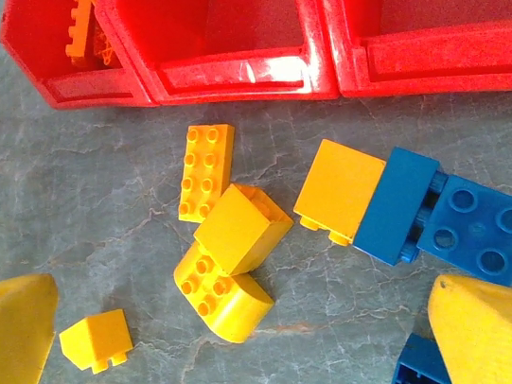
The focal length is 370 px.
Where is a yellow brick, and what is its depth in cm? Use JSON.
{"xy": [244, 227], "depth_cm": 19.2}
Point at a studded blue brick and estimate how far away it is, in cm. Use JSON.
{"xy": [480, 228], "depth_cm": 13.2}
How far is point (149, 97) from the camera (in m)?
0.240
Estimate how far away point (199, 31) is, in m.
0.259
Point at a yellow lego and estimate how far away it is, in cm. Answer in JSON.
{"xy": [344, 176], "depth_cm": 17.0}
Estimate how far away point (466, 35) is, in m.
0.140
